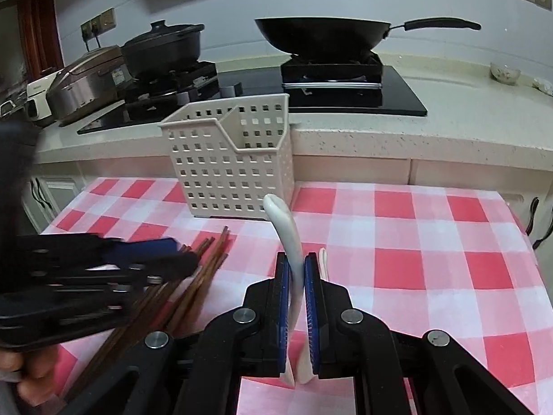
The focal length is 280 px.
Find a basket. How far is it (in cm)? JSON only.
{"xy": [231, 155], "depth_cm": 31.3}
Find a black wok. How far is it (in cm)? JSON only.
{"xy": [314, 39], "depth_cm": 46.4}
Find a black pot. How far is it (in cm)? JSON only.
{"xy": [164, 49], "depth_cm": 56.6}
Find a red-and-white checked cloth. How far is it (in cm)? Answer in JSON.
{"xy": [424, 259], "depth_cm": 28.3}
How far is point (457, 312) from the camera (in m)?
0.22
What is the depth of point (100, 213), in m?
0.42
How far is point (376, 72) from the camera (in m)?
0.50
